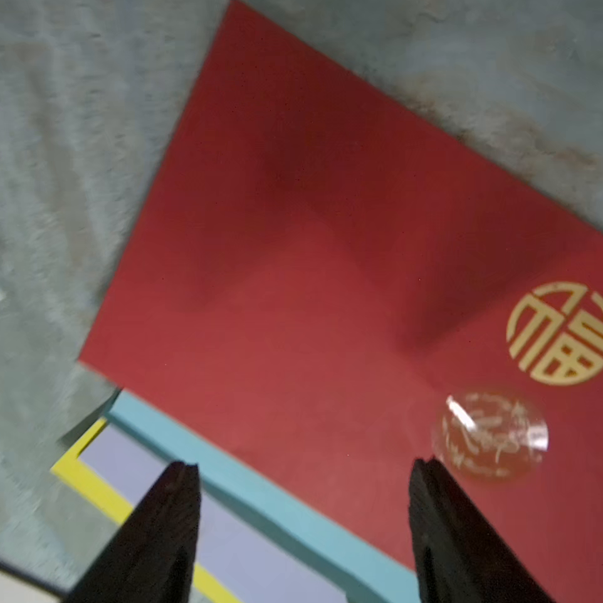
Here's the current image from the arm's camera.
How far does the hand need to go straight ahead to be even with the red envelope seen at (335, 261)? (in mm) 47 millimeters.
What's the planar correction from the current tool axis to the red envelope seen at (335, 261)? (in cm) 1.0 centimeters right, 2.7 centimeters up.
